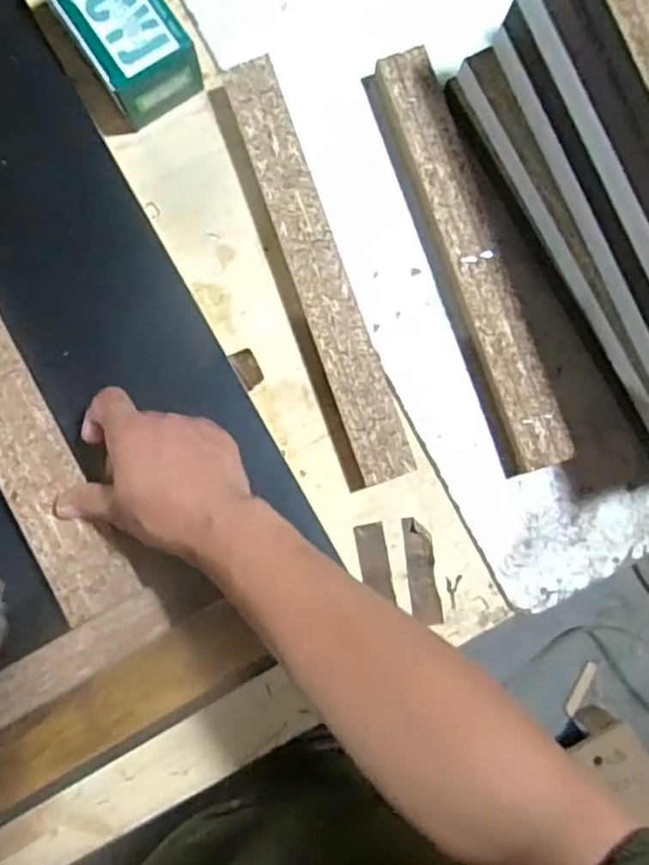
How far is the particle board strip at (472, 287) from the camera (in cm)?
43.4
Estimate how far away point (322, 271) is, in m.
0.422
